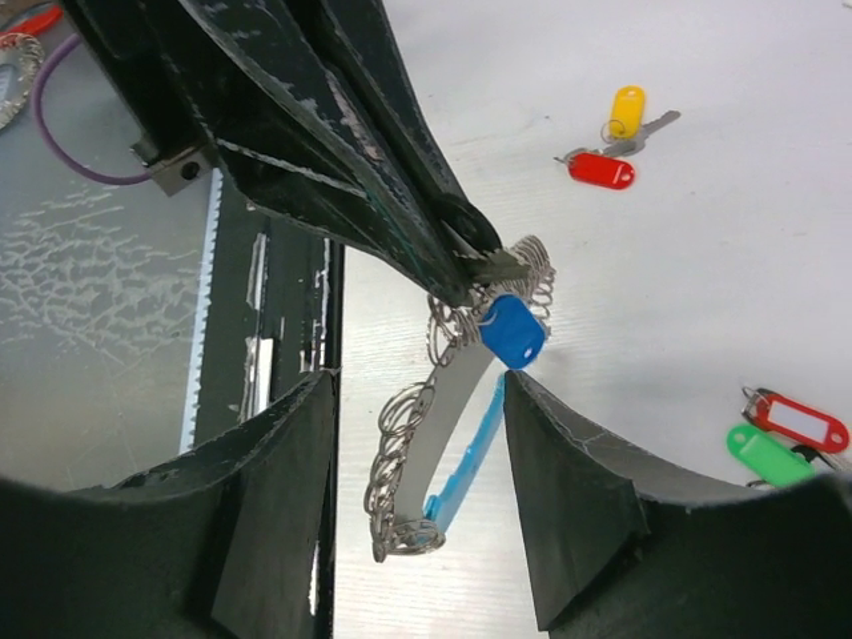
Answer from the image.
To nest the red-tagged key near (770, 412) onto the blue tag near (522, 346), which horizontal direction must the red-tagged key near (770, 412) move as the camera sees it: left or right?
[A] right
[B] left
B
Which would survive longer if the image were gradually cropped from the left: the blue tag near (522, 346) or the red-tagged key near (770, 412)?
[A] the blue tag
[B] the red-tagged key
B
